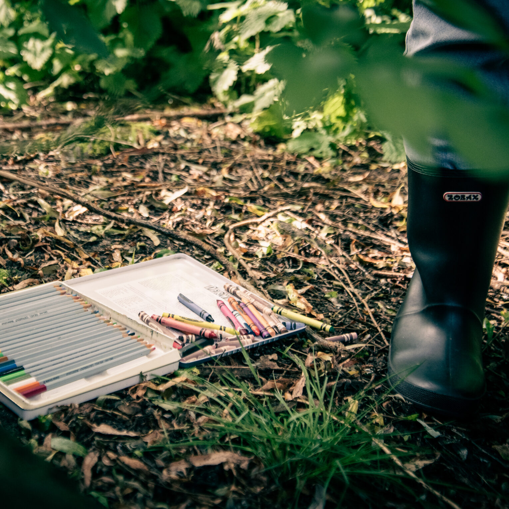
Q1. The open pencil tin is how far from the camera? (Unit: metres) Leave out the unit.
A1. 0.808

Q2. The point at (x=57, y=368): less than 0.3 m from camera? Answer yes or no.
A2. No.

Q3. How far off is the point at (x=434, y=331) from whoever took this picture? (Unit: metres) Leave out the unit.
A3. 0.717

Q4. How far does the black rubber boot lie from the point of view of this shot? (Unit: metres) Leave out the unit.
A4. 0.729

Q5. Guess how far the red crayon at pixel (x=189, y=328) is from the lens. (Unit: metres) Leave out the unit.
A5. 0.773

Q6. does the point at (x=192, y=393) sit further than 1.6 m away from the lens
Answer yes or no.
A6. No.

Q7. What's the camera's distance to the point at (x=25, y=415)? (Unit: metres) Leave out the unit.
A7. 0.623

